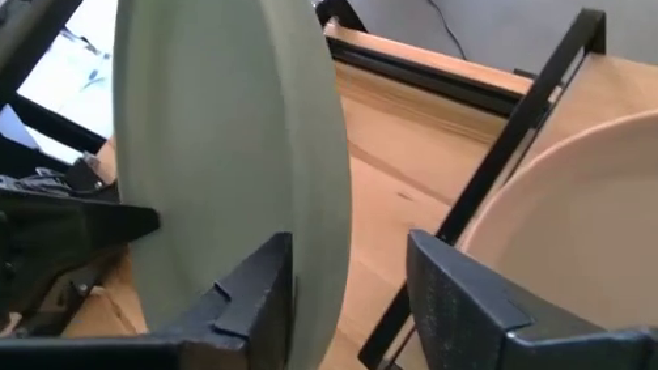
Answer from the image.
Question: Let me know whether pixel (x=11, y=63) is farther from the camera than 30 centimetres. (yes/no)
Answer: Yes.

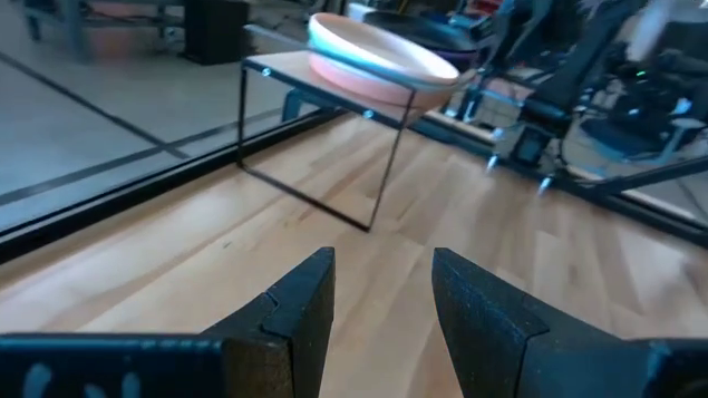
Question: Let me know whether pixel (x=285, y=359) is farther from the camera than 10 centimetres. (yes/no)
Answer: No.

